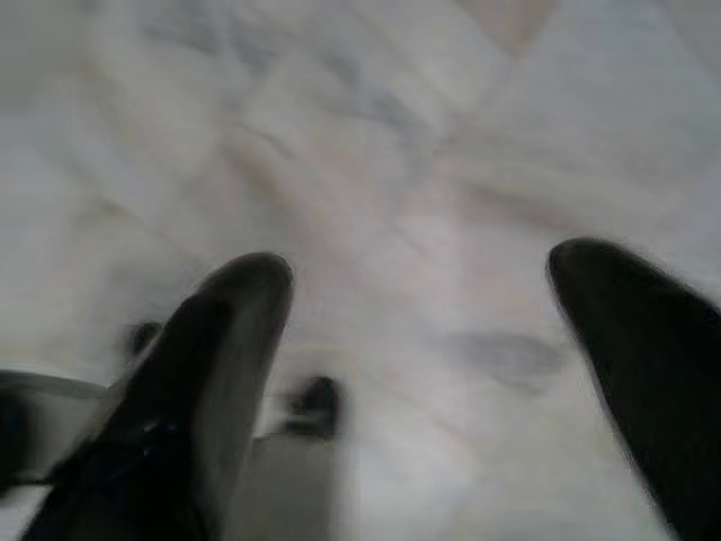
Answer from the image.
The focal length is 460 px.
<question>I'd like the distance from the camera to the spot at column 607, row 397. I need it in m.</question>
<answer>Roughly 0.082 m</answer>
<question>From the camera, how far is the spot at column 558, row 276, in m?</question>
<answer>Roughly 0.101 m</answer>
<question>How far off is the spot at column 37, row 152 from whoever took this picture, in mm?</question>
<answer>Roughly 863 mm</answer>
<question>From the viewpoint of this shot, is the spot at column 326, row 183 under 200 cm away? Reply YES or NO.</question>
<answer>YES</answer>
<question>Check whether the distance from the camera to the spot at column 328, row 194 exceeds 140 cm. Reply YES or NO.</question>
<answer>NO</answer>
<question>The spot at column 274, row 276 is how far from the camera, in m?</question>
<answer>Roughly 0.096 m</answer>
